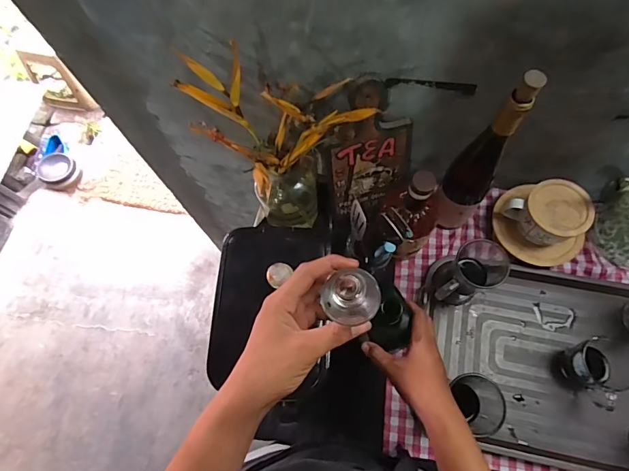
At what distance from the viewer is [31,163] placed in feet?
6.152

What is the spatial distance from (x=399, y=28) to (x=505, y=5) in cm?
11.3

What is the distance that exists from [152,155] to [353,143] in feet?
1.490

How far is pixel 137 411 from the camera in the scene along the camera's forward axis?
1263mm

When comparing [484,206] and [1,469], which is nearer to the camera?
[484,206]

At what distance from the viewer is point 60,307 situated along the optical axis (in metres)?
1.388

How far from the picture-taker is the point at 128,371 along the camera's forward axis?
1.308 metres

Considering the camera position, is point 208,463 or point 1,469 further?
point 1,469

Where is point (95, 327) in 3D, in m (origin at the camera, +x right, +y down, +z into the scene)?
(-0.759, 0.317, 1.362)

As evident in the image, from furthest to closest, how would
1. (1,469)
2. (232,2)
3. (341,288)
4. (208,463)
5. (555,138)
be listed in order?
1. (1,469)
2. (555,138)
3. (232,2)
4. (341,288)
5. (208,463)

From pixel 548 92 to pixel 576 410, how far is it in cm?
47.4

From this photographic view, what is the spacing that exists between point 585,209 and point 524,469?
41.0 centimetres

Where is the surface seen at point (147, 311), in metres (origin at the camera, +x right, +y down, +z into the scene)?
(-0.584, 0.266, 1.379)

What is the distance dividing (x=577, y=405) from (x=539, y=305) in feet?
0.523

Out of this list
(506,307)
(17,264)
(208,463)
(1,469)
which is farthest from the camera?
(17,264)

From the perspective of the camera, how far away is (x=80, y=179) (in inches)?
69.19

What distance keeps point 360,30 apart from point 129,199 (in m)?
1.530

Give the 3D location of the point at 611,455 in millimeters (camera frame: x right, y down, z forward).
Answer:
(442, 328, 585)

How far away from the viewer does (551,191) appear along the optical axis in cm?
63.3

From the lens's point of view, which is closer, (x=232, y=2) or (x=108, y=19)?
(x=232, y=2)

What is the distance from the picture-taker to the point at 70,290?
1.411 meters

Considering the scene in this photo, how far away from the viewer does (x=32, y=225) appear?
1.503 metres

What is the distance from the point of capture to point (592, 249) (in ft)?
2.248
